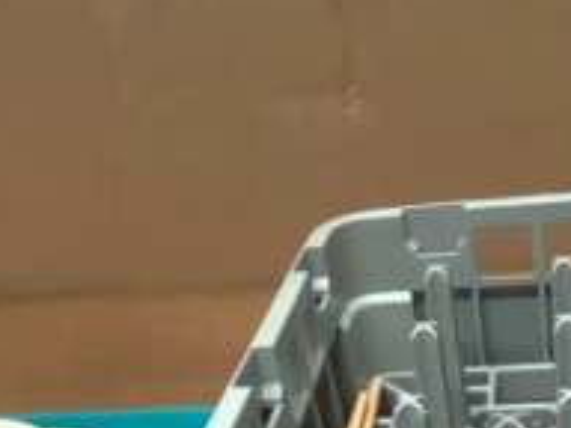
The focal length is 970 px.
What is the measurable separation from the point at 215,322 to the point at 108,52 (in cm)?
18.3

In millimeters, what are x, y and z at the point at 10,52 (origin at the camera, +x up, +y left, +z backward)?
(102, 175, -652)

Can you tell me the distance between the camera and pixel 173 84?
62.9 cm

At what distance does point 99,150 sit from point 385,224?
267 millimetres

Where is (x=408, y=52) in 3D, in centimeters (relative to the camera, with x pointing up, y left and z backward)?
(9.5, -7.4, -58.1)

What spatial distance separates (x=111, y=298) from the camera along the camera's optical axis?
0.69 meters

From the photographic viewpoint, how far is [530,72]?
0.57m

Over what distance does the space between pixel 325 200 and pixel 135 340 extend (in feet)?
0.50

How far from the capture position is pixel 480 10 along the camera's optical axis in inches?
22.14

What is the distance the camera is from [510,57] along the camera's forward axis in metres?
0.57

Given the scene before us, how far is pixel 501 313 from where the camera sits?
1.499ft

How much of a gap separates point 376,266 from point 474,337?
5.9cm

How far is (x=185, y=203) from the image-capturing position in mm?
656

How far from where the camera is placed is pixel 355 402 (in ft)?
1.48

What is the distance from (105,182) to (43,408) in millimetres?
171

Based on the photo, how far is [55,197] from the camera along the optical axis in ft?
2.24

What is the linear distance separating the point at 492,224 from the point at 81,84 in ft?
1.03

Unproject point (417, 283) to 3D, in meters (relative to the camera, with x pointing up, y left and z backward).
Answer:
(-0.034, -0.064, -0.462)
